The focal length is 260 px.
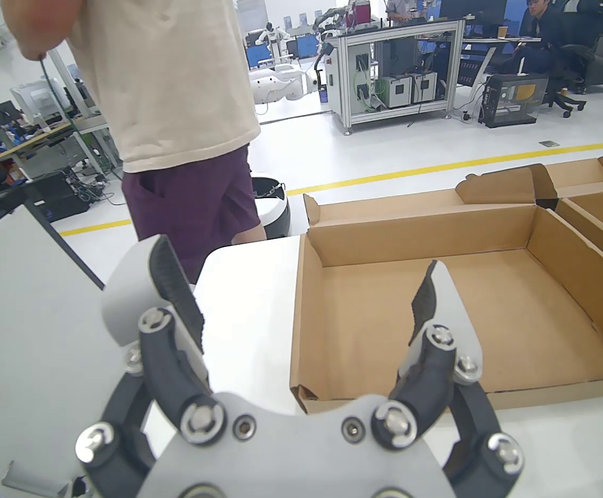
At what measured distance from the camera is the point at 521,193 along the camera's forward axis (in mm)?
349

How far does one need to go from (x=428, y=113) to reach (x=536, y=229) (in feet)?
10.814

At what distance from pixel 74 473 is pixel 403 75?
140.97 inches

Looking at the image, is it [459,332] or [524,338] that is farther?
[524,338]

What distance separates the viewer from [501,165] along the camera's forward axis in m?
1.937

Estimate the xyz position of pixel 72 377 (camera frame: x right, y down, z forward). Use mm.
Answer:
(-386, 216, 399)

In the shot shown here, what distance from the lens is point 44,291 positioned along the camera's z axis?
1.265ft

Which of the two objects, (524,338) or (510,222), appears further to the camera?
(510,222)

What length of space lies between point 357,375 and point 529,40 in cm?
353.6

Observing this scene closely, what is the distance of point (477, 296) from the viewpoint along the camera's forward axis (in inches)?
12.08

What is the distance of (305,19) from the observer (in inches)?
166.64

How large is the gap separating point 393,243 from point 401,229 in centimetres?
2.3

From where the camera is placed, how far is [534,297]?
29.0 centimetres

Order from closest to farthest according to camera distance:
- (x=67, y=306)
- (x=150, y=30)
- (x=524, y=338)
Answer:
(x=524, y=338) < (x=150, y=30) < (x=67, y=306)

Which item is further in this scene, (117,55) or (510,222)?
(117,55)

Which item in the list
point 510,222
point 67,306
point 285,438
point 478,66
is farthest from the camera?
point 478,66

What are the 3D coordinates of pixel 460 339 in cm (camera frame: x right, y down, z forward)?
(5.3, 3.0, 8.5)

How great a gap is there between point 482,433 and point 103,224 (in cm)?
289.3

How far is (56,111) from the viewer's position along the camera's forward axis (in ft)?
9.721

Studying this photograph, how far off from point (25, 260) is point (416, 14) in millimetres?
3740

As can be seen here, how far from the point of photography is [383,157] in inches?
90.96

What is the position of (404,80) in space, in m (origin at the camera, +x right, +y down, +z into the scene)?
(1.079, -1.768, 2.632)

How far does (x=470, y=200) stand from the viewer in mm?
498
